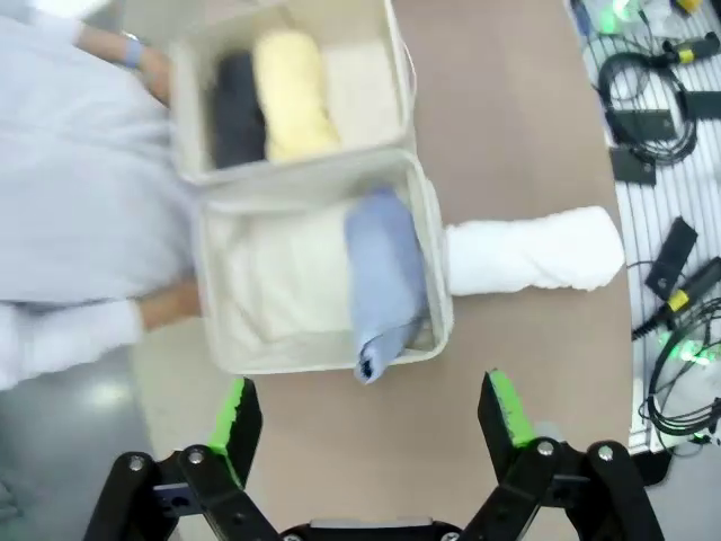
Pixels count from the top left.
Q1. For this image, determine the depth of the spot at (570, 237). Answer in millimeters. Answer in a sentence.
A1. The distance from the camera to the spot at (570, 237) is 436 mm.

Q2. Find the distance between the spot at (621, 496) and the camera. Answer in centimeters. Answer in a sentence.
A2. The spot at (621, 496) is at a depth of 7.2 cm.

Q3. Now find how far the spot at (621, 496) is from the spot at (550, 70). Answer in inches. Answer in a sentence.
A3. Going straight from the spot at (550, 70) to the spot at (621, 496) covers 23.2 in.

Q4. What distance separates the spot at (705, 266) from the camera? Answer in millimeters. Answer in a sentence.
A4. The z-distance from the camera to the spot at (705, 266) is 569 mm.

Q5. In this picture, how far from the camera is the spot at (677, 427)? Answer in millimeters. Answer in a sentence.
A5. Relative to the camera, the spot at (677, 427) sits at a depth of 453 mm.

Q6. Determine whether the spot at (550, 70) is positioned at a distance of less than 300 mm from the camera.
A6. no

